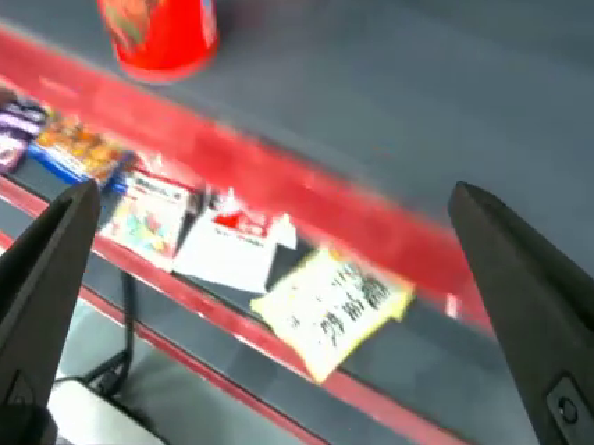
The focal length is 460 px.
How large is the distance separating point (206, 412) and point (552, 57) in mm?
907

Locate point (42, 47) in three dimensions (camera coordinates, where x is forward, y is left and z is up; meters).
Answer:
(0.269, 0.162, 0.112)

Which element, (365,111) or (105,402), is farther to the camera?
(105,402)

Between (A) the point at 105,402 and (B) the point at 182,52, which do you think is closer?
(B) the point at 182,52

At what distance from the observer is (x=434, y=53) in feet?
0.903

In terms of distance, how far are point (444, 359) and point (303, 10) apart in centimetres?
48.2

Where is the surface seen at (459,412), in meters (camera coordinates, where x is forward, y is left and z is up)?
(0.585, -0.193, -0.229)

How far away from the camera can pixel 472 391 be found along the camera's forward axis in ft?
1.962

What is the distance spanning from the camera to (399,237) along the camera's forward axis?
0.234 meters

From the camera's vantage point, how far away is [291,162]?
237mm

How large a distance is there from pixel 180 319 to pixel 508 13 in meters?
0.867

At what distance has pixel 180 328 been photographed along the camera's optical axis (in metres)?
0.983

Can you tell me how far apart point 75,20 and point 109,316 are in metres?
0.867

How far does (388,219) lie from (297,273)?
402 mm

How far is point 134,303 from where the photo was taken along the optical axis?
3.282ft

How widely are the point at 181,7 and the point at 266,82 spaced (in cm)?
6.0

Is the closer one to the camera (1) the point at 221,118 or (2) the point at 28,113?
(1) the point at 221,118

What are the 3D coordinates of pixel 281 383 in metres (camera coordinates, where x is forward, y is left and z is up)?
(0.949, 0.035, -0.331)

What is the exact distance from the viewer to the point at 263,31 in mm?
276

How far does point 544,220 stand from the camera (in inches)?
8.74

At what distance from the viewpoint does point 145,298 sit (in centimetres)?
100.7
